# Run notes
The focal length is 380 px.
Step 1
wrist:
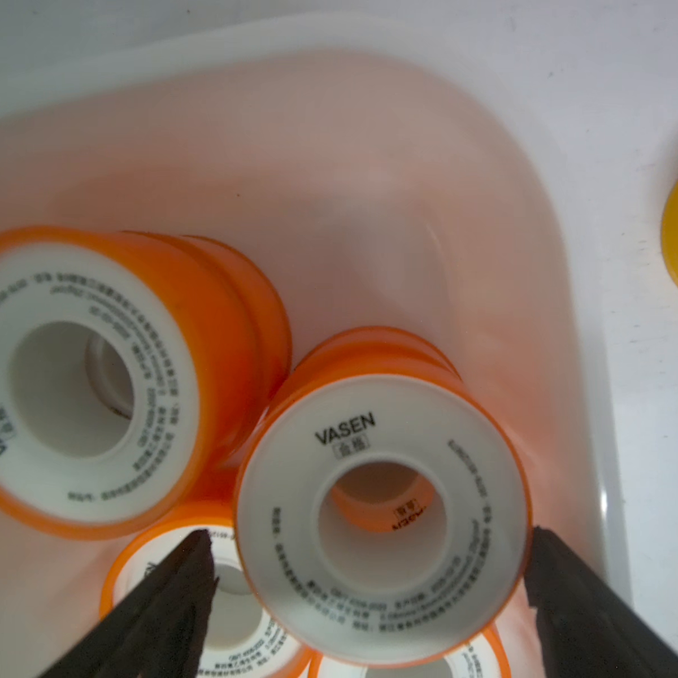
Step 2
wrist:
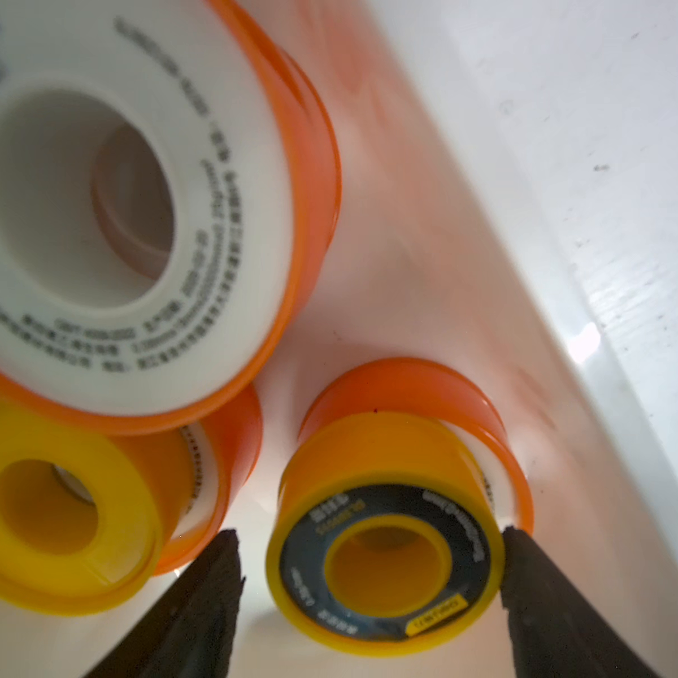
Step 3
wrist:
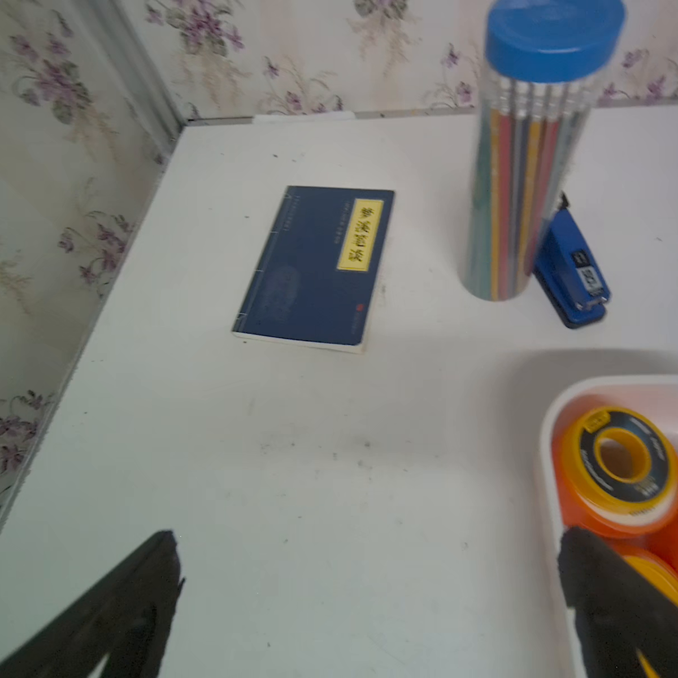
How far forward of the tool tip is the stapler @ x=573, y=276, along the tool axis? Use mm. 237 millimetres
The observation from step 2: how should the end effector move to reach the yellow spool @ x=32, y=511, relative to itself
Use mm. 88 millimetres to the left; 7 millimetres up; 5 millimetres forward
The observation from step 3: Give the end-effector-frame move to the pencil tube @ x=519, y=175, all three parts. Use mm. 89 millimetres to the right; 63 millimetres up; 197 millimetres forward
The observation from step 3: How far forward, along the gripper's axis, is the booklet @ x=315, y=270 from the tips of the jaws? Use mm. 308 millimetres
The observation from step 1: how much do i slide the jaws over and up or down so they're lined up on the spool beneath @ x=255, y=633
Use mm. 42 millimetres to the left; 53 millimetres down
